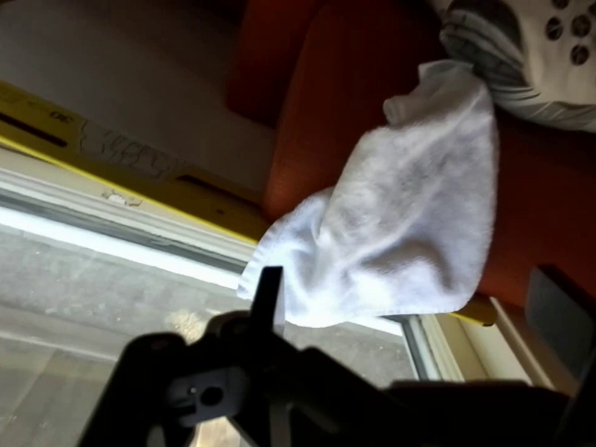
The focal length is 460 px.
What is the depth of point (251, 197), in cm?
46.7
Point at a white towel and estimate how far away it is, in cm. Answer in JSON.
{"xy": [379, 246], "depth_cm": 39.7}
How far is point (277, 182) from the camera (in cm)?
43.3
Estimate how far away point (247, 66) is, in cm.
58.9
